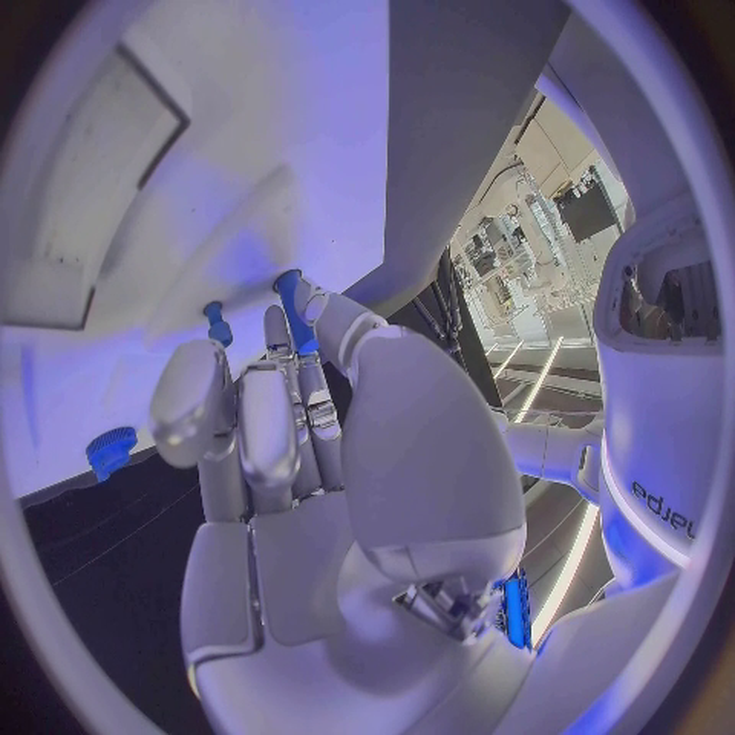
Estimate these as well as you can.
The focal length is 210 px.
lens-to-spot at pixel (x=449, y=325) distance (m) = 0.65
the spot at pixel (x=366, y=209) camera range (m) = 0.13
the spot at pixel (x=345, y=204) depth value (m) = 0.11
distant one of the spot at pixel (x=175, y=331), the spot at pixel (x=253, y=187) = spot at pixel (x=175, y=331)
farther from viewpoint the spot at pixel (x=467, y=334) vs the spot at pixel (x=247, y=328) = spot at pixel (x=467, y=334)
